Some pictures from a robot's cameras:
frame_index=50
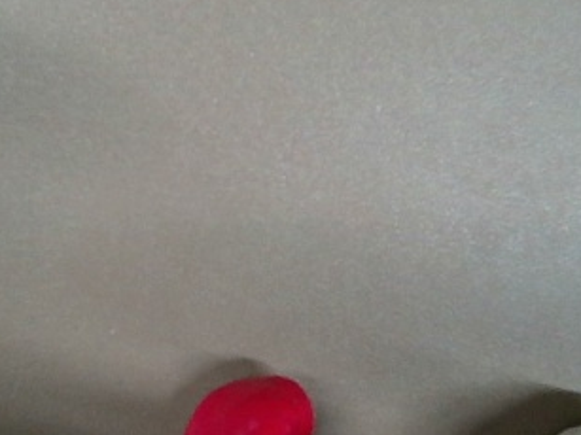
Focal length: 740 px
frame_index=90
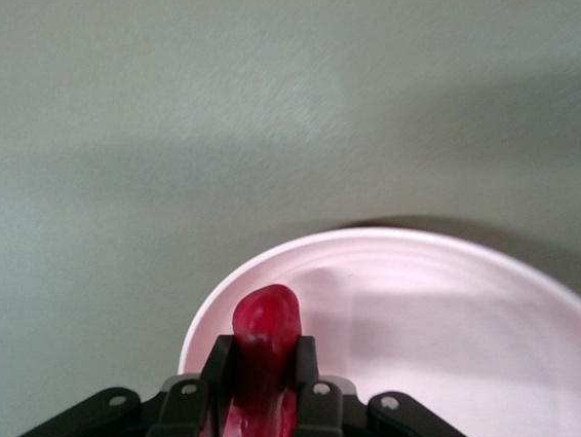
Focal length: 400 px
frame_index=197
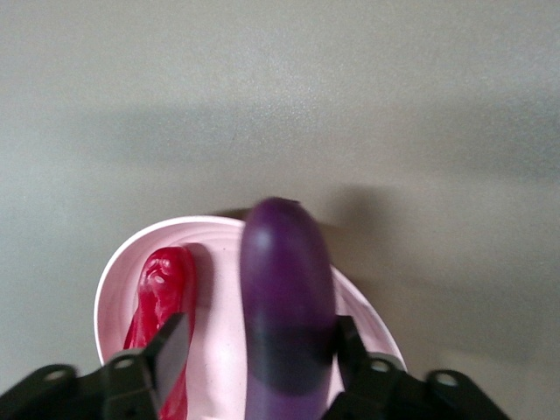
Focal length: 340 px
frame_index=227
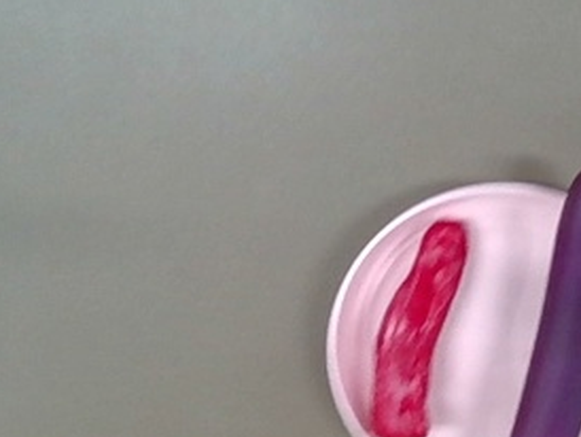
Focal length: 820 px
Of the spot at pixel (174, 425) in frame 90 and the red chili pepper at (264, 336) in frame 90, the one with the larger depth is the red chili pepper at (264, 336) in frame 90.
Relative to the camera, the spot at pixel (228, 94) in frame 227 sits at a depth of 490 mm.
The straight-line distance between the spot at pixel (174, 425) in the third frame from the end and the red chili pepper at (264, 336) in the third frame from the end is 50 mm.
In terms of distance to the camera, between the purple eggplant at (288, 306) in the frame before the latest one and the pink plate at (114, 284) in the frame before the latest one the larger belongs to the pink plate.
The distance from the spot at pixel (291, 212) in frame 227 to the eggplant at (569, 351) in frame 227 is 181 mm.
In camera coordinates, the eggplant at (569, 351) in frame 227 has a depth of 414 mm.
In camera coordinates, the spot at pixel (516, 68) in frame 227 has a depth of 451 mm.
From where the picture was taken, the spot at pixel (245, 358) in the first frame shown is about 167 mm away.
